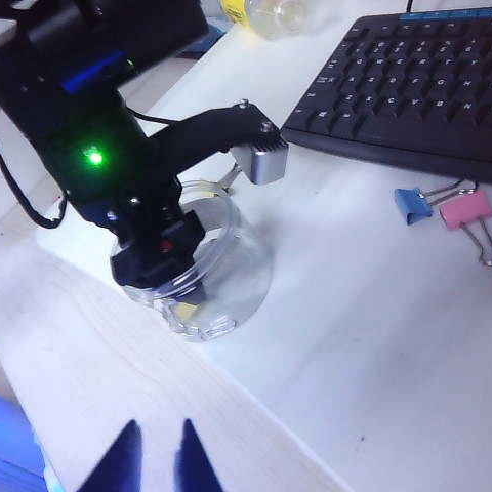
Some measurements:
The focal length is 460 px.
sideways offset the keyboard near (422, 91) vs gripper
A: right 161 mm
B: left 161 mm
A: right 161 mm
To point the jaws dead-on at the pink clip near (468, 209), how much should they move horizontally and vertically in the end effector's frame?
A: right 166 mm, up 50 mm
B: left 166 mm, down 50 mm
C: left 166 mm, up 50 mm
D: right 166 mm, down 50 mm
D: right 166 mm, down 50 mm
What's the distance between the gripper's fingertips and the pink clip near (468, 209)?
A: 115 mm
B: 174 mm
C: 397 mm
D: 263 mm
D: 263 mm
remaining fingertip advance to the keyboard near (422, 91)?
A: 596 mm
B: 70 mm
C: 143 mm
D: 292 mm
D: 292 mm
